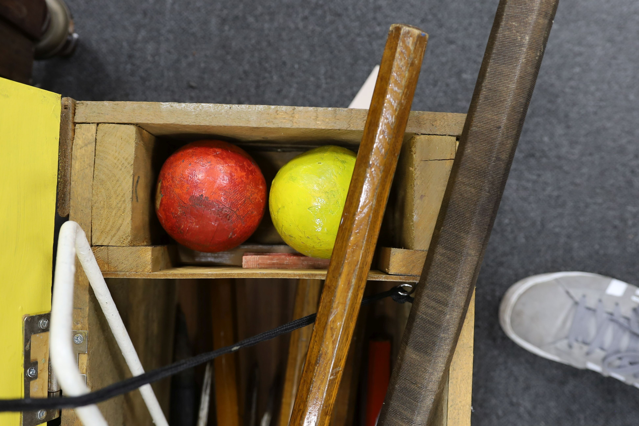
> Is the width of the wooden slat at (257, 120) above 0.011 m? Write 1 for yes and 0 for no.
1
> Estimate the distance between the camera and the wooden slat at (257, 120).
Approximately 0.402 m.
> Does the red croquet ball at (210, 195) measure less than 0.07 m from side to side? Write 1 for yes and 0 for no.
0
